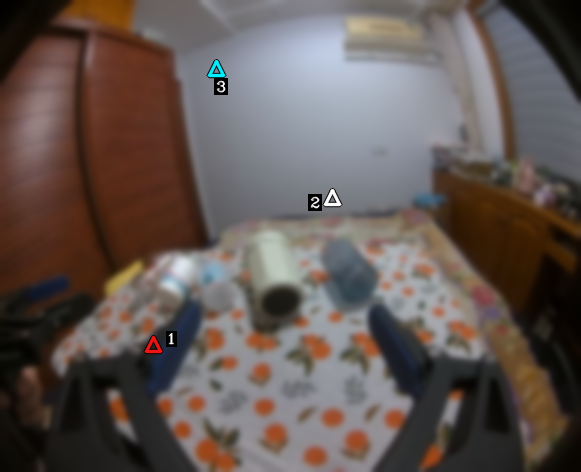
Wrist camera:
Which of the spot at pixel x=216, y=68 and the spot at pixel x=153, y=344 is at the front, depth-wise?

The spot at pixel x=153, y=344.

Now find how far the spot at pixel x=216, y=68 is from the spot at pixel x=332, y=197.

~1.91 m.

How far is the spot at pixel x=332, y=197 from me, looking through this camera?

~2.20 m.

